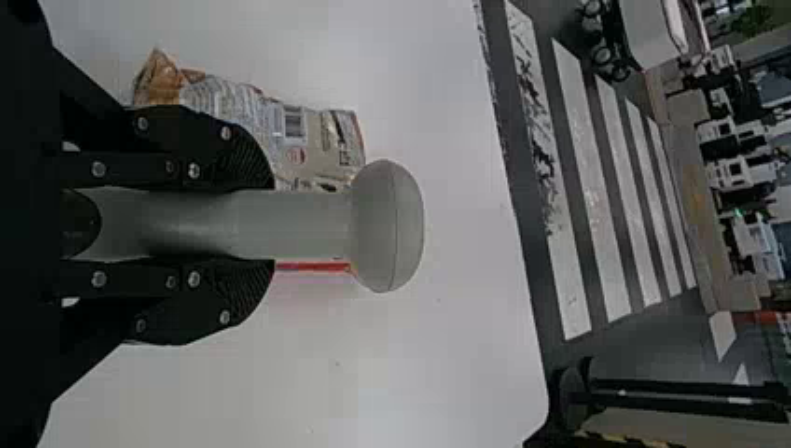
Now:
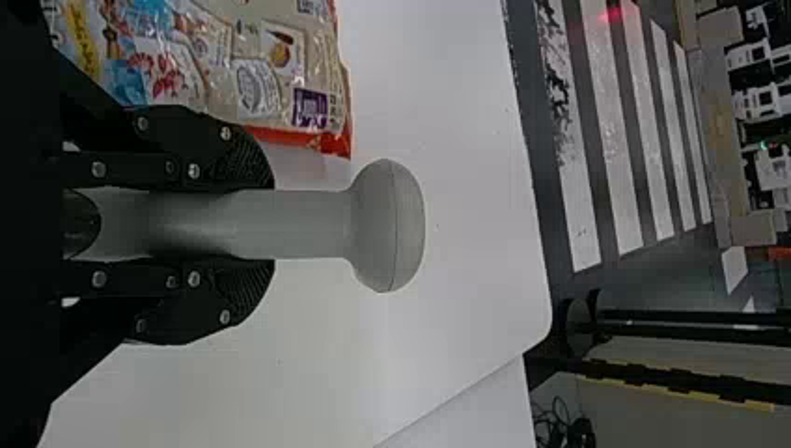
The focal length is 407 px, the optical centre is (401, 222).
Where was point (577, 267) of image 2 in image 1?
[568, 336]
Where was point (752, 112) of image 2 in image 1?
[725, 182]
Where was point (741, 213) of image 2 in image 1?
[724, 278]
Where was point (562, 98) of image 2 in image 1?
[548, 171]
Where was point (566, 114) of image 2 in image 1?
[552, 186]
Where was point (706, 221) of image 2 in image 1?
[690, 286]
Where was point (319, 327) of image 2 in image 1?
[349, 428]
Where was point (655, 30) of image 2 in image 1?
[630, 107]
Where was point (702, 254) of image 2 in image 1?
[690, 320]
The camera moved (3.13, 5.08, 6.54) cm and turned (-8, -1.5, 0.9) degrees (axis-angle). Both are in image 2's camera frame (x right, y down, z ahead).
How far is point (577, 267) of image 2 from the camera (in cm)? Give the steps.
In image 1: (568, 336)
Lens distortion: small
Corrected for the turn = (568, 336) rotated by (8, 1.5, -0.9) degrees = (577, 275)
Disparity in y = 275 - 267 = 8 px, too small to triangulate
Estimated depth: about 236.4 cm
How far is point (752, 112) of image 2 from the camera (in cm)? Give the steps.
In image 1: (725, 182)
Lens distortion: small
Corrected for the turn = (725, 182) rotated by (8, 1.5, -0.9) degrees = (750, 116)
Disparity in y = 116 - 112 = 4 px, too small to triangulate
Estimated depth: about 697.7 cm
